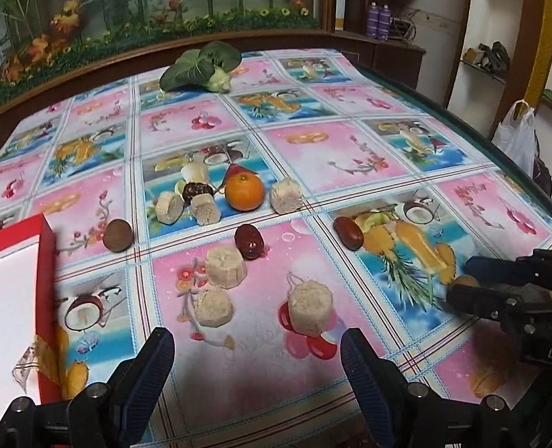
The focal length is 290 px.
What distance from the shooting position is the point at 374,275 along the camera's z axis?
19.6 centimetres

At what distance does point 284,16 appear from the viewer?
118.7 cm

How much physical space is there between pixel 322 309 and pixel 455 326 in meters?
0.104

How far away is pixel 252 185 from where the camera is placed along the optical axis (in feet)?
0.743

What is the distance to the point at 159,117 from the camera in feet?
1.258

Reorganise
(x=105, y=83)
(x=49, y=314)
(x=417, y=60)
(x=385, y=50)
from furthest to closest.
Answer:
(x=417, y=60)
(x=385, y=50)
(x=105, y=83)
(x=49, y=314)

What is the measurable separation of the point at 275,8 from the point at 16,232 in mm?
1479

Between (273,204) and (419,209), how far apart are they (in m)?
0.139

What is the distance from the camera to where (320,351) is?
0.156 meters

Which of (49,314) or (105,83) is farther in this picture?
(105,83)

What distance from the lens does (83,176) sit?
280 mm

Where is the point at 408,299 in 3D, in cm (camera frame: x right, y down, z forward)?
(9.3, 5.0, 18.1)

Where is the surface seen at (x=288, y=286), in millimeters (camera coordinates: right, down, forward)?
(9, 41, 188)

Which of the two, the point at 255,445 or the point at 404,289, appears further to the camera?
the point at 404,289

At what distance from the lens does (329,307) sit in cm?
15.2

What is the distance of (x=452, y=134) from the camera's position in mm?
391

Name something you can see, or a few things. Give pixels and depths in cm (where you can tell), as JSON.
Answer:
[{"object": "white plastic bag", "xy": [517, 135]}, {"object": "leafy green vegetable", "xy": [204, 67], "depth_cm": 41.7}, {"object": "red tray", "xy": [47, 266], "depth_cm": 17.2}, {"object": "brown round fruit", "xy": [118, 235], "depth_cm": 19.6}]

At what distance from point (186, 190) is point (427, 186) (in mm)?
242
